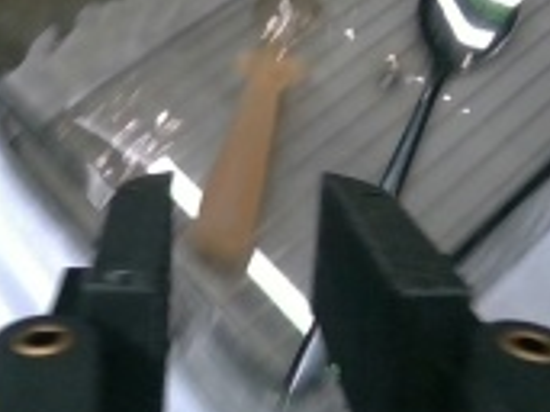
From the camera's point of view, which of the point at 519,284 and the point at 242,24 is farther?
the point at 242,24

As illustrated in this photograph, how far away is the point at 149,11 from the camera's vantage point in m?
0.28

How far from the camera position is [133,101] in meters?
0.26

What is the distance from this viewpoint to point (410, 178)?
0.795 ft

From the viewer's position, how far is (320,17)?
28.3cm

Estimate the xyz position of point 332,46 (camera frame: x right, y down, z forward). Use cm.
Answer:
(2.2, -6.2, 27.4)

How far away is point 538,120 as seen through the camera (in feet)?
0.84

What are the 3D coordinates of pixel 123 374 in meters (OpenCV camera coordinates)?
(-0.016, 0.018, 0.073)

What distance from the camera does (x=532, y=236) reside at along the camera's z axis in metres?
0.22

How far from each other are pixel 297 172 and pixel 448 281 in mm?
166

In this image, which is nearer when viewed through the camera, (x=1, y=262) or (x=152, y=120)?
(x=1, y=262)

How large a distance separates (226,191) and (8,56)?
11.2 cm

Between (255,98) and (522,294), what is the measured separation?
0.10 m

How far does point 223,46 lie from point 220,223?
8.7 centimetres

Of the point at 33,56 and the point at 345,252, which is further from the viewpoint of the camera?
the point at 33,56

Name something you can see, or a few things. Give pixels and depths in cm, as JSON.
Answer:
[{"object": "wooden-handled utensil", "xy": [242, 168], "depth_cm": 22.8}, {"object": "shiny metal spoon", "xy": [442, 46], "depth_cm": 26.2}]

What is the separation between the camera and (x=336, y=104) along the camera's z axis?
0.848 feet

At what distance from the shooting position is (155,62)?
10.61 inches
